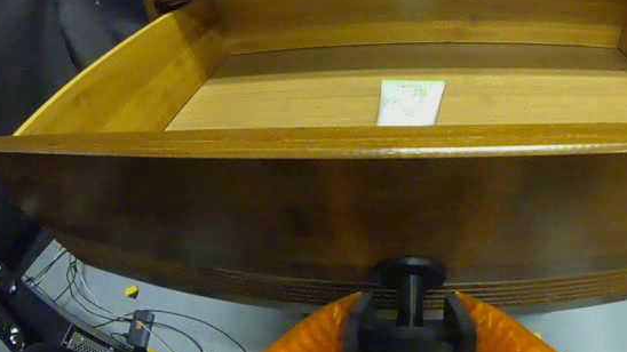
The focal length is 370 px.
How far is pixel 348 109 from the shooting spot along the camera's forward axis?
31.5 centimetres

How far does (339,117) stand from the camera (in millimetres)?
308

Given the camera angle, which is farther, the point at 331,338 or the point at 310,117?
the point at 310,117

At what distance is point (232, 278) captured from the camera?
164 mm

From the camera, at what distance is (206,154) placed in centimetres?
11.0

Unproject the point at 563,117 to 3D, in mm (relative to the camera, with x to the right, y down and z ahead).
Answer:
(197, -53, 247)

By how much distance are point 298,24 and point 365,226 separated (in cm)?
35.7

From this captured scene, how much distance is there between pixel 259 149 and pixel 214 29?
1.236 ft

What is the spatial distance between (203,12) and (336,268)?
0.374 meters

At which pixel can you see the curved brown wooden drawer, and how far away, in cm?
[428, 199], 10.3 cm

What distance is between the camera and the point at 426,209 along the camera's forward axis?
0.106 m

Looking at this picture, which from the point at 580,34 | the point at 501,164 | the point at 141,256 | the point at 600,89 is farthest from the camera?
the point at 580,34

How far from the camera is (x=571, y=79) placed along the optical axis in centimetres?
28.2

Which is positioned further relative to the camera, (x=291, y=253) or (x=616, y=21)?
(x=616, y=21)

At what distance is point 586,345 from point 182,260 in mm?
531

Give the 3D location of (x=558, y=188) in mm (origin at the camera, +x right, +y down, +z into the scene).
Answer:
(68, 5, 88)

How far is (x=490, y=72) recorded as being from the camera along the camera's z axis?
1.030ft

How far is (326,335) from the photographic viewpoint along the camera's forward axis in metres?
0.108
